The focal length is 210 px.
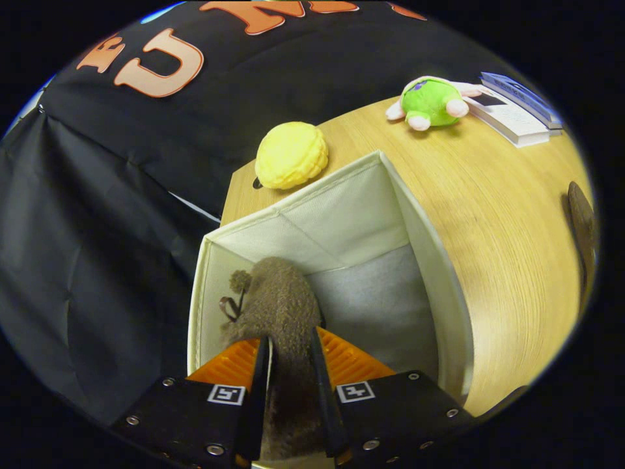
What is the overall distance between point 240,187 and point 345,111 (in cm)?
43.1

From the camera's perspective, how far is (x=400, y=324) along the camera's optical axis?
211 mm

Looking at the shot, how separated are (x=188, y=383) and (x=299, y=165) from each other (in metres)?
0.38

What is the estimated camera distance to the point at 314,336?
0.404 ft

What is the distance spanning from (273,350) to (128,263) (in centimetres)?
72.1

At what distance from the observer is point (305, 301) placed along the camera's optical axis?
155 mm

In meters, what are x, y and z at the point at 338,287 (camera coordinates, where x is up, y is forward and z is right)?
(-0.079, 0.272, 0.035)

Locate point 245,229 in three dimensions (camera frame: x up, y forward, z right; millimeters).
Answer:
(6, 190, -61)

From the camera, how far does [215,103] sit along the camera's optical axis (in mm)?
500

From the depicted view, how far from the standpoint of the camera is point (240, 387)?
0.06 m

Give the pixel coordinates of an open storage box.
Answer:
[431,261]

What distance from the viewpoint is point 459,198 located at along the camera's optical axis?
0.837ft

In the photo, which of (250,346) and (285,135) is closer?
(250,346)

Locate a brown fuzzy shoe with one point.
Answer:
(281, 306)

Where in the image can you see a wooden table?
[489, 215]

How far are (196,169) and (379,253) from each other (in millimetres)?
789

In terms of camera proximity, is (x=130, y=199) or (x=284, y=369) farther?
(x=130, y=199)

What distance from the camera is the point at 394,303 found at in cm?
22.7

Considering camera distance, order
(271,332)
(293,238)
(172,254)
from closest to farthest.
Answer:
(271,332) < (293,238) < (172,254)

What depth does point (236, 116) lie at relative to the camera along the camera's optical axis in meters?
0.56
